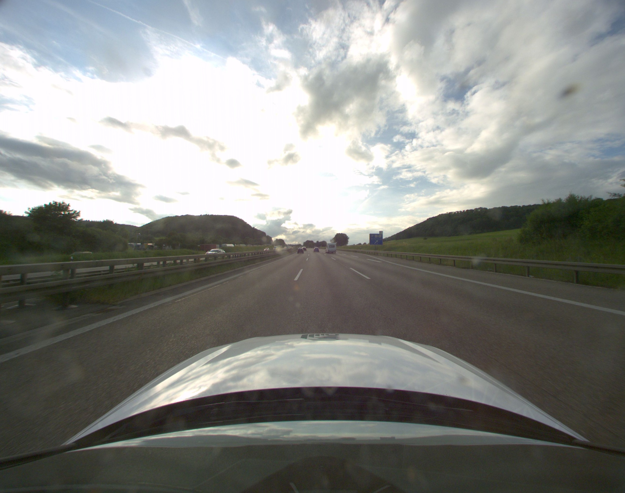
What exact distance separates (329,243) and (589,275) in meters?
45.8

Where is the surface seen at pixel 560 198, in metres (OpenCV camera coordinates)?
(18.06, -3.43, 17.30)

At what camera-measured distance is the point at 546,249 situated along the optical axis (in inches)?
599

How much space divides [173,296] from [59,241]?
5115cm

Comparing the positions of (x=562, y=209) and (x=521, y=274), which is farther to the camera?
(x=562, y=209)

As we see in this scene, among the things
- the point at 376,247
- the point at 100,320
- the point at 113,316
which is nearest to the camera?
the point at 100,320

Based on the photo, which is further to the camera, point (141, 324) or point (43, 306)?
point (43, 306)

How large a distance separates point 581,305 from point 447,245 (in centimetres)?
2623

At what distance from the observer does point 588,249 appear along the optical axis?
13.0 meters

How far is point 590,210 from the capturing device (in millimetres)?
13905

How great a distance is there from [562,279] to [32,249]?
58.2 meters

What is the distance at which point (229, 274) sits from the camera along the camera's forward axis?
14.5m

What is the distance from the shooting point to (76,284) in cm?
612

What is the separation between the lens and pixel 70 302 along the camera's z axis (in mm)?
6781

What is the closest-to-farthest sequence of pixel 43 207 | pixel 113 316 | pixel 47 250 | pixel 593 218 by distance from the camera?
pixel 113 316 < pixel 593 218 < pixel 47 250 < pixel 43 207

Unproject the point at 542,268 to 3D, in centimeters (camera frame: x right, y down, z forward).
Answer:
(1095, 112, 1134)

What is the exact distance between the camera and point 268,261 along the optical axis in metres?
27.8

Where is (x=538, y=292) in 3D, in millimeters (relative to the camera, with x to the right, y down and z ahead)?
(6756, 1413, 7126)

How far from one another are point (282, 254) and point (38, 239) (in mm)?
38028

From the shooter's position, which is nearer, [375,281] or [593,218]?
[375,281]

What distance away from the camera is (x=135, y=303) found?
6.77 m

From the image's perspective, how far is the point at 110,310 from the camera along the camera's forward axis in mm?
6134

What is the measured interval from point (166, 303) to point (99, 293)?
2149 mm
